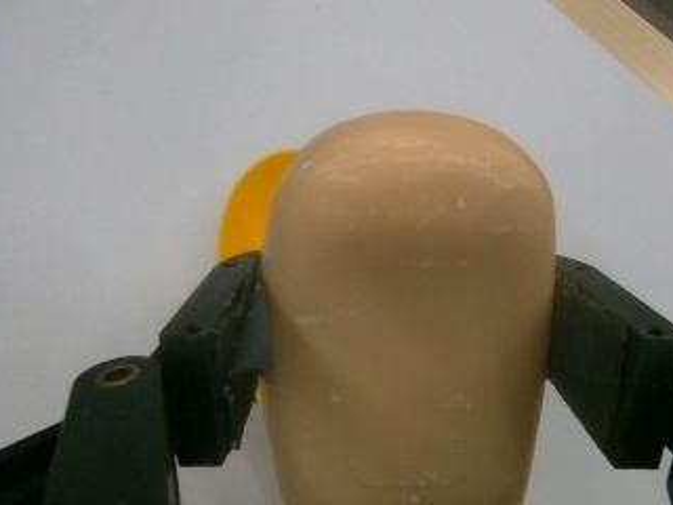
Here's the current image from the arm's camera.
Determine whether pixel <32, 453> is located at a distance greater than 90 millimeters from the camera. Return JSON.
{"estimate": false}

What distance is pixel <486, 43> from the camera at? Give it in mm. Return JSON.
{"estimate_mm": 306}

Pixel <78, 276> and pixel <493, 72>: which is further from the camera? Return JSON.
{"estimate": "pixel <493, 72>"}

